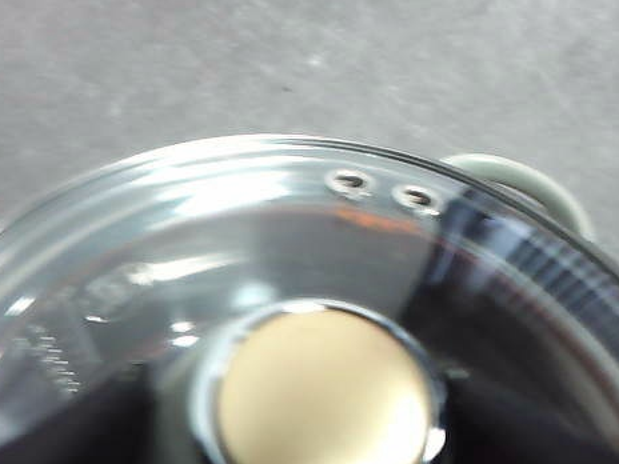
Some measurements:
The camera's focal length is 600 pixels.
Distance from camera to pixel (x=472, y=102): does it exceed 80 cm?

no

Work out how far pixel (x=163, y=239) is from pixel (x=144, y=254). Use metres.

approx. 0.007 m

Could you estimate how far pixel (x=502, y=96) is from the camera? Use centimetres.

approx. 46.5 cm

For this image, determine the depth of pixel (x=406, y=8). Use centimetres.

approx. 52.7 cm

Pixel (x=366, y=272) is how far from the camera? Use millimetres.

approx. 195 mm

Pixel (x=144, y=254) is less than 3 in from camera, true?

no

